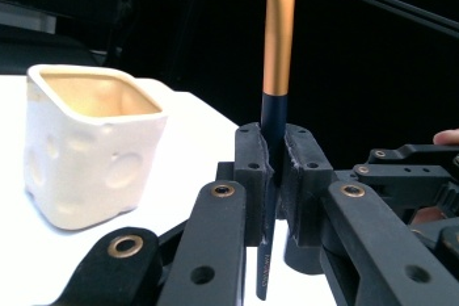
how long is the cup at (96, 120) actually, not in the image
No need to be exact. Answer in a sentence. Answer: The estimated length of the cup at (96, 120) is 13 centimeters.
How far is the cup at (96, 120) from where the picture was taken? No need to be exact. Answer in a sentence. Answer: In this image, the depth of the cup at (96, 120) is roughly 18 centimeters.
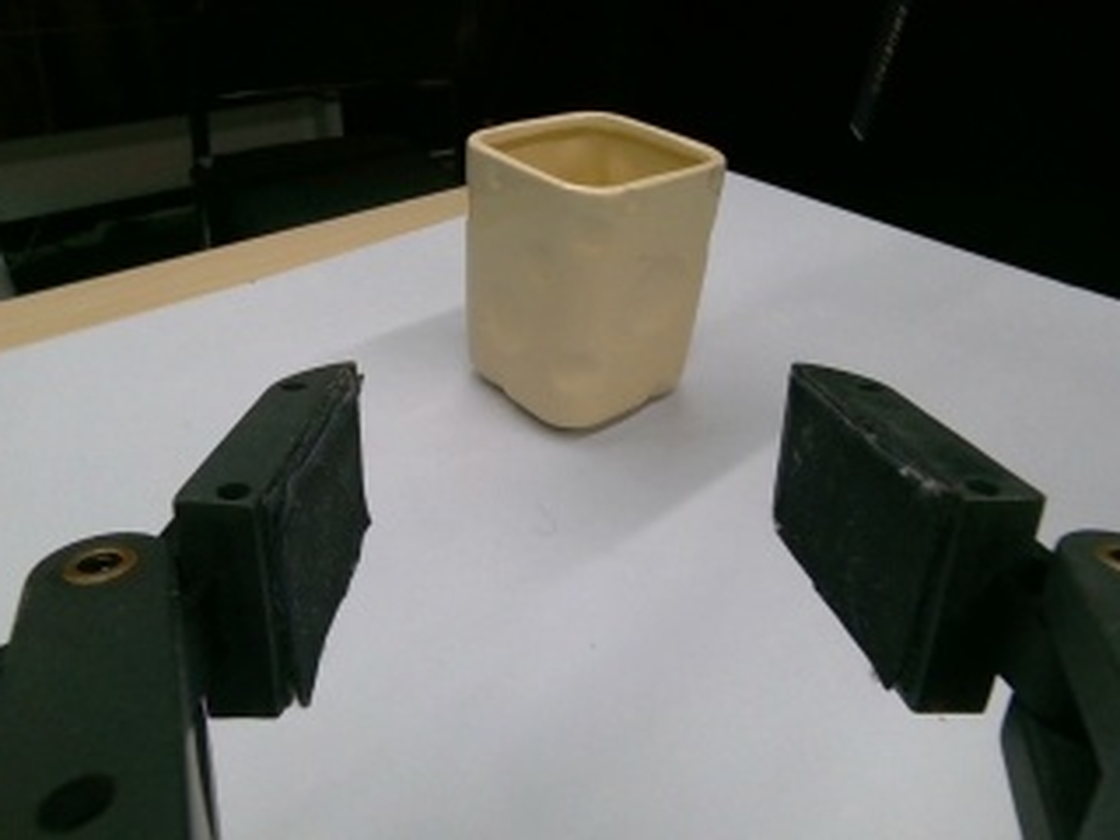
How far is the cup at (568, 306) from where the picture was taken? No need to be exact. Answer in a sentence. Answer: In this image, the depth of the cup at (568, 306) is roughly 29 centimeters.
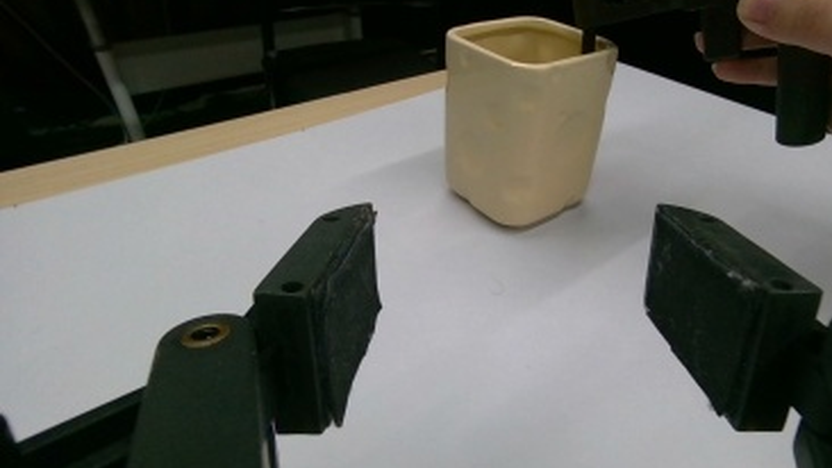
How far is the cup at (526, 87) from where the picture was taken? No need to be exact. Answer in a sentence. Answer: In this image, the depth of the cup at (526, 87) is roughly 26 centimeters.
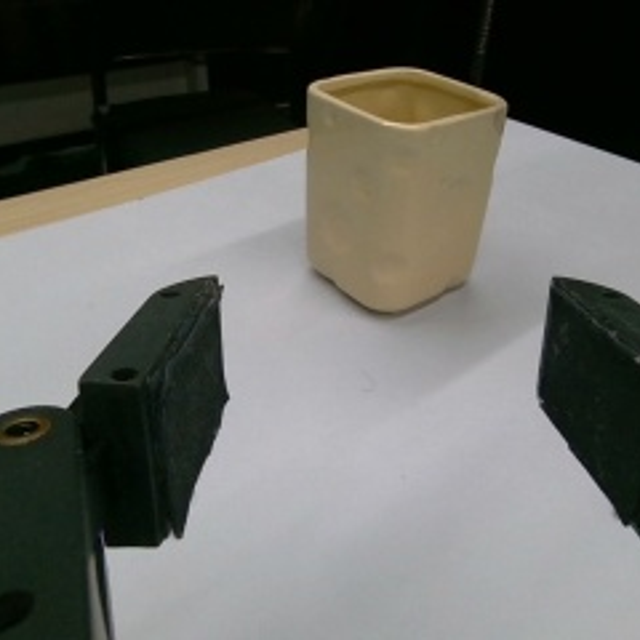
How far is the cup at (404, 126) from where the picture was taken? No need to be exact. Answer in a sentence. Answer: In this image, the depth of the cup at (404, 126) is roughly 25 centimeters.
